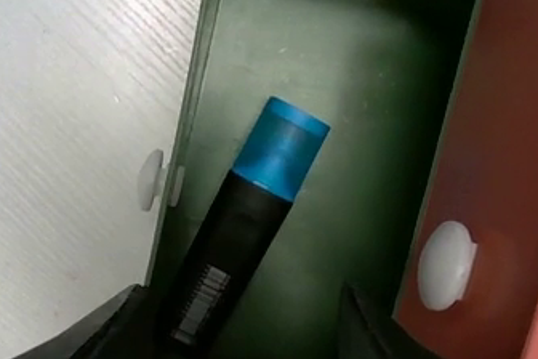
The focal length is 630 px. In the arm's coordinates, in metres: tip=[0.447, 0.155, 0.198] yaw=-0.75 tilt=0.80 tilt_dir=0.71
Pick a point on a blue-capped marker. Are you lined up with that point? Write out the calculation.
Blue-capped marker: at (261, 185)
Where the gripper would land, going straight down: (228, 251)
Gap right in the picture ≈ 0.012 m
Gap up in the picture ≈ 0.025 m
Picture right, in the arm's axes = (cos(yaw), sin(yaw)) = (cos(-0.75), sin(-0.75)) = (0.732, -0.682)
Picture up, in the arm's axes = (-sin(yaw), cos(yaw)) = (0.682, 0.732)
Move = gap right × picture right + gap up × picture up = 0.012 × (0.732, -0.682) + 0.025 × (0.682, 0.732) = (0.026, 0.010) m
Goal = tip + move = (0.447, 0.155) + (0.026, 0.010) = (0.473, 0.165) m
Distance to move = √(0.026² + 0.010²) = 0.028 m
Lined up (within 0.02 m)? 0.028 ≥ 0.02, so no
